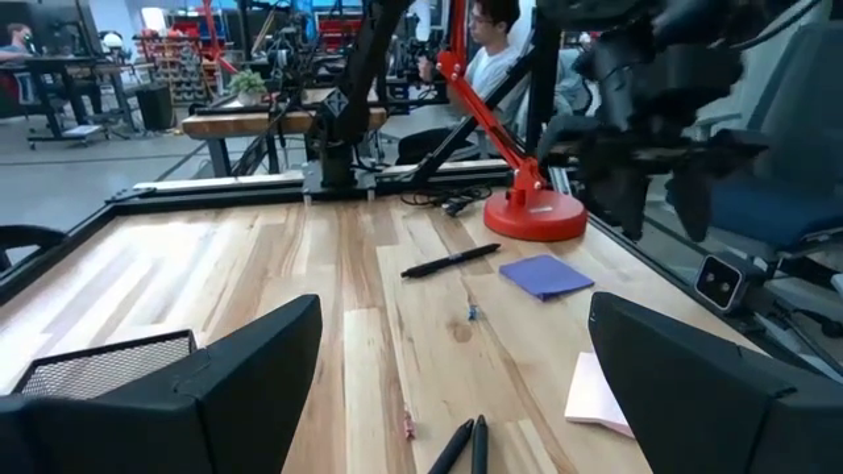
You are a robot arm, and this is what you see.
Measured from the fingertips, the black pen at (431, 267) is 0.402 meters away.
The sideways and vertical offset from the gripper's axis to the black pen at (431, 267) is 0.003 meters to the left and 0.150 meters down.
